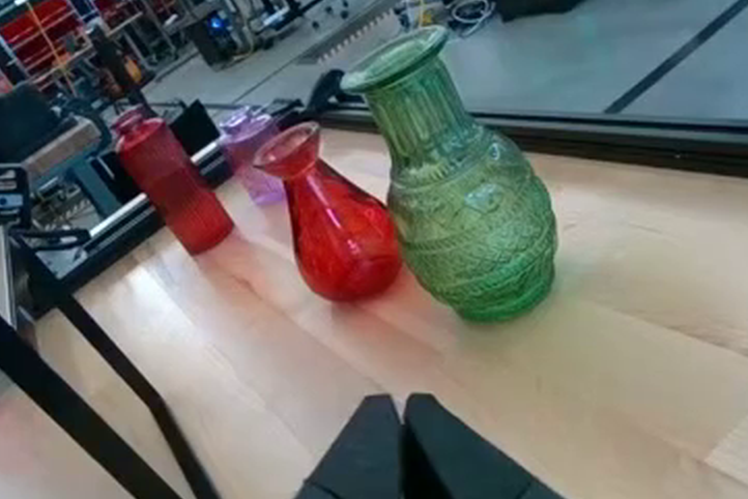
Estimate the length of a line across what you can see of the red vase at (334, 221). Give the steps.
Physical size ≈ 10.7 cm
Edges: (296, 128), (366, 296)
Apparent size = √((366 - 296)² + (296 - 128)²) = 182 px
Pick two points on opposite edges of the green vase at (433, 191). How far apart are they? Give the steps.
Physical size ≈ 6.4 cm
Edges: (392, 218), (510, 142)
Apparent size = √((510 - 392)² + (218 - 142)²) = 140 px
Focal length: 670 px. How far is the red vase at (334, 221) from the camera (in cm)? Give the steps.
Depth = focal length · physical size / apparent size = 670 · 10.7 / 182 = 39.4 cm
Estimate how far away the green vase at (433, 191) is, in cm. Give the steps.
Depth = focal length · physical size / apparent size = 670 · 6.4 / 140 = 30.6 cm
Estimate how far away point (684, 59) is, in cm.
217.2
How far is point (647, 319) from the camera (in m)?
0.294
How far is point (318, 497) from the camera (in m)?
0.070
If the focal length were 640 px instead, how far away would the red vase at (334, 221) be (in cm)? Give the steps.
Depth = focal length · physical size / apparent size = 640 · 10.7 / 182 = 37.6 cm
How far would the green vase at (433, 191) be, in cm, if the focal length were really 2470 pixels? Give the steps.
Depth = focal length · physical size / apparent size = 2470 · 6.4 / 140 = 112.9 cm
